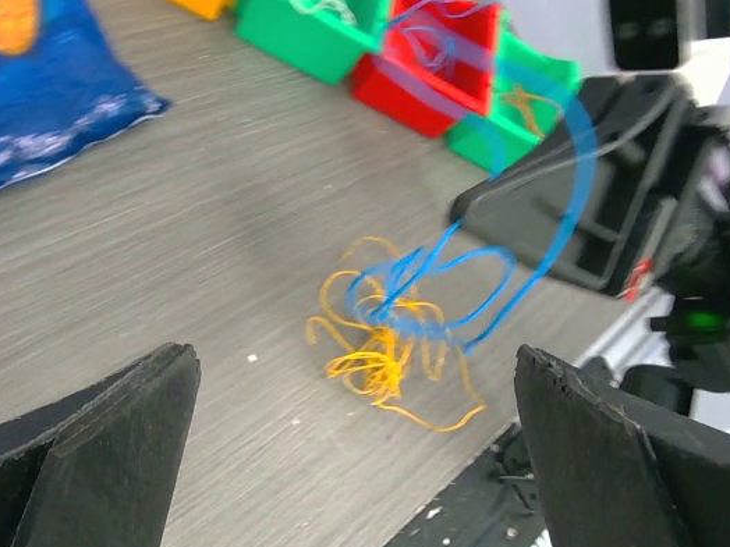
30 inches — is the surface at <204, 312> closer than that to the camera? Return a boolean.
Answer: true
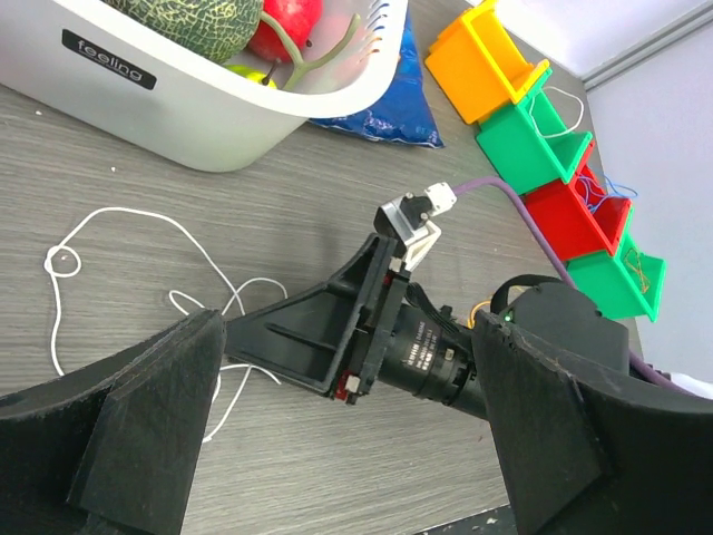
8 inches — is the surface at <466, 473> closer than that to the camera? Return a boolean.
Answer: false
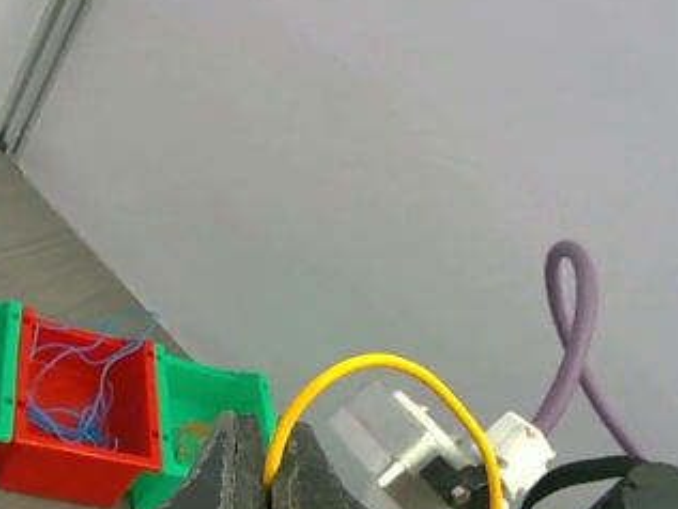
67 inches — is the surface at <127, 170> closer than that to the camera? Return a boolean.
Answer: true
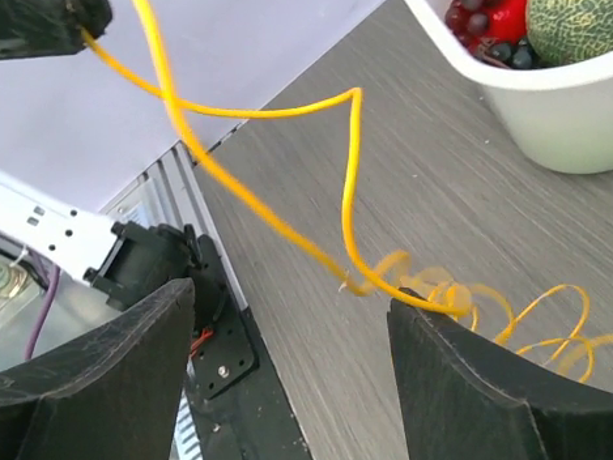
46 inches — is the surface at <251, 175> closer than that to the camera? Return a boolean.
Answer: true
